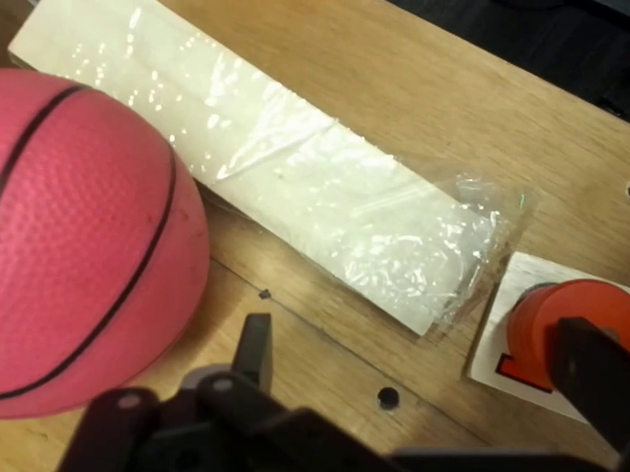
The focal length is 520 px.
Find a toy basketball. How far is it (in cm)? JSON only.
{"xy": [34, 254], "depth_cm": 13.6}
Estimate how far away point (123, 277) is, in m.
0.151
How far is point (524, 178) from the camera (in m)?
0.221
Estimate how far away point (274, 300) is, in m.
0.233
